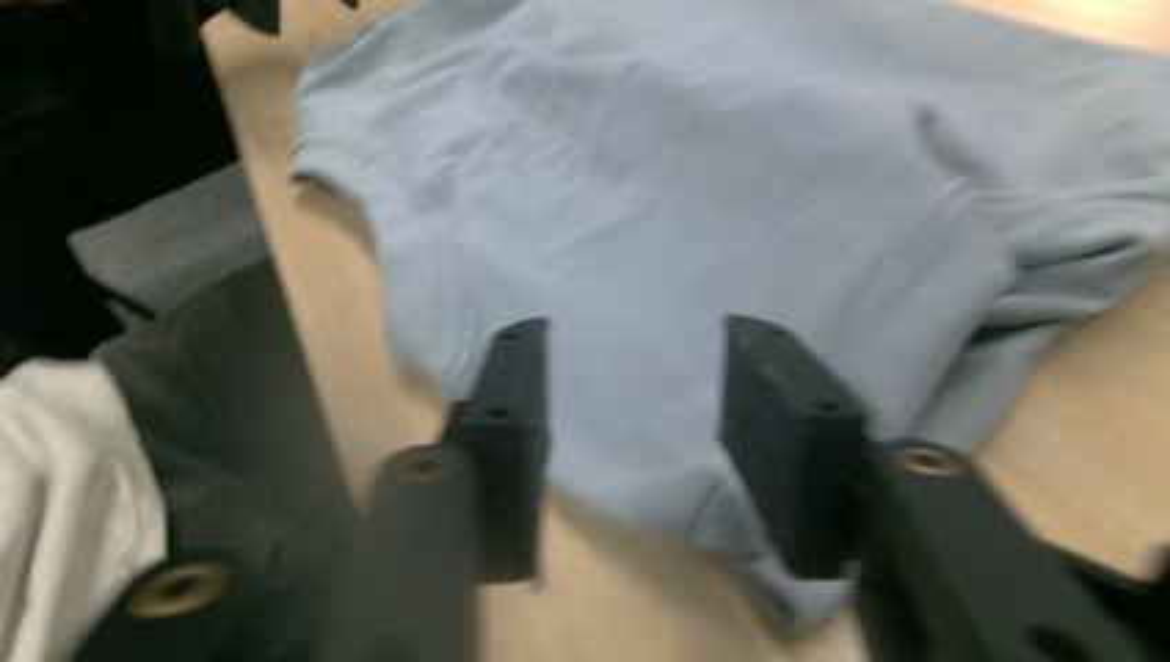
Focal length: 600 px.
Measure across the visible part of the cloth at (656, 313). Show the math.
Actual size ~ 20.3 cm
Opposite edges: (387, 313), (1096, 313)
Apparent size = 1096 - 387 = 709 px
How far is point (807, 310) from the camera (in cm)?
15.7
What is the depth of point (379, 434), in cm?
17.5
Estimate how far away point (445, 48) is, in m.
0.323
